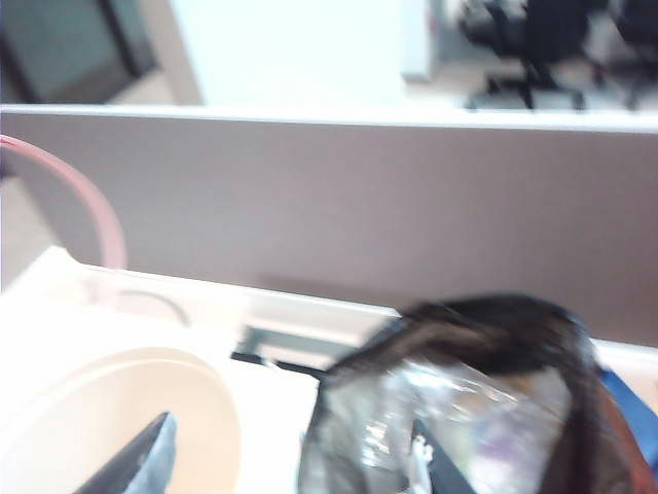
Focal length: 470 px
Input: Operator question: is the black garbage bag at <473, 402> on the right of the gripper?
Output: Yes.
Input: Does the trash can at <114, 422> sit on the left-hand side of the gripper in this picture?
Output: Yes.
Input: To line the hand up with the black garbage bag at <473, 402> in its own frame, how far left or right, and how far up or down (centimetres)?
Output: right: 10.4, then down: 18.7
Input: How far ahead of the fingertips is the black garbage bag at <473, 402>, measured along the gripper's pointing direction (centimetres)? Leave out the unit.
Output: 16.5
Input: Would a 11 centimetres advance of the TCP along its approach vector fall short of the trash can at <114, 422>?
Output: Yes.
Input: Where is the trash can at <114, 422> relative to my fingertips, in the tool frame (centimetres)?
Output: left: 21.1, then down: 30.5, then forward: 23.4
